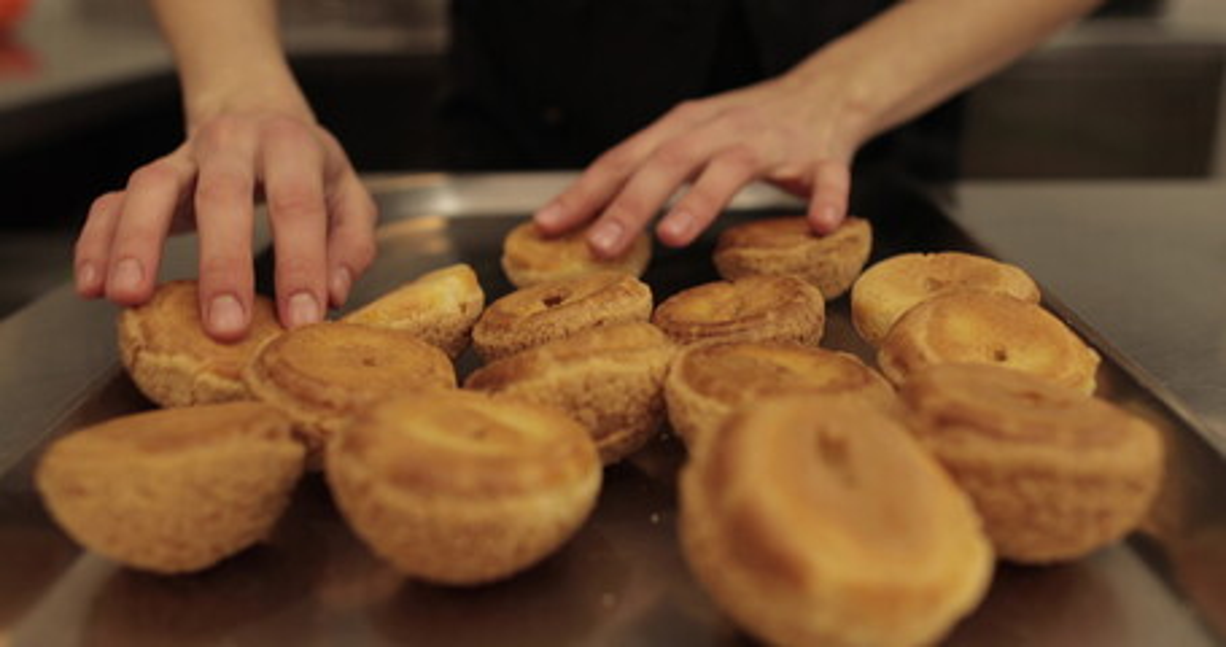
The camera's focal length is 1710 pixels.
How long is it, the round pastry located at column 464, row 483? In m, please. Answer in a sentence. The estimate for the length of the round pastry located at column 464, row 483 is 0.083 meters.
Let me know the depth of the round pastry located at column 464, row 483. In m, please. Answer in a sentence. In this image, the depth of the round pastry located at column 464, row 483 is roughly 0.517 meters.
